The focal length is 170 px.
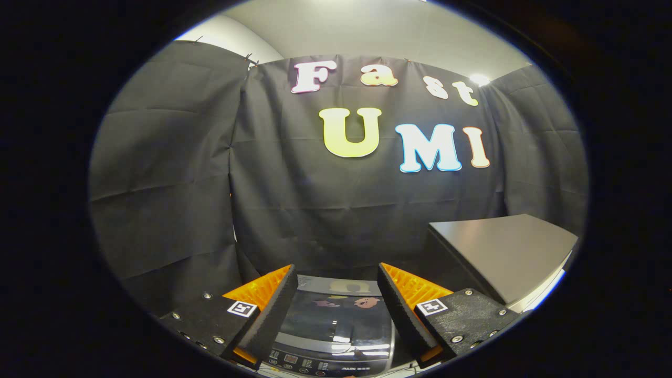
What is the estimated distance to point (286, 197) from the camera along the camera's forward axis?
0.805m

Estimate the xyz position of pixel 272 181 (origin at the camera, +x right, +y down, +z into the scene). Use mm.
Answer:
(-335, -59, 785)

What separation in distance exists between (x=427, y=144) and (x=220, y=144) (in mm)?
1067

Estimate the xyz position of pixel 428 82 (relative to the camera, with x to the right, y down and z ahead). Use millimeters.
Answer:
(582, -835, 769)

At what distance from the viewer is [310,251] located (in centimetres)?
83.5

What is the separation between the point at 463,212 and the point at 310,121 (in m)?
1.030

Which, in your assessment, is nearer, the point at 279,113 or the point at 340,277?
the point at 279,113

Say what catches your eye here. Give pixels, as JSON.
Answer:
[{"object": "washing machine", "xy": [336, 320]}, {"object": "control panel", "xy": [315, 363]}]

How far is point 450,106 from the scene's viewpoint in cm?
75.4

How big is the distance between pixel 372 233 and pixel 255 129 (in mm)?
870

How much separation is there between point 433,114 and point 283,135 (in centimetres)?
85.4

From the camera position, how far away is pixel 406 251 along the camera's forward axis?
84.0 cm

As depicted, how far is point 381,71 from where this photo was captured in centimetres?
78.9

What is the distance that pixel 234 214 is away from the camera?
2.379ft

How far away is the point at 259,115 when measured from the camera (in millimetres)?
738

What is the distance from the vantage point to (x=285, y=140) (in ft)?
2.574
